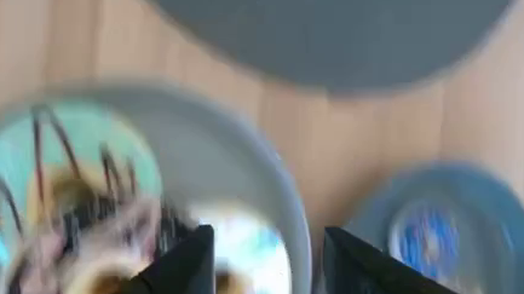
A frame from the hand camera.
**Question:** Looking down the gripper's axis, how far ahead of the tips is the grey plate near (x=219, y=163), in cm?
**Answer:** About 11.2 centimetres.

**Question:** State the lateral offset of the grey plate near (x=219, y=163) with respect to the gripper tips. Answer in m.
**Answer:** About 0.020 metres left.

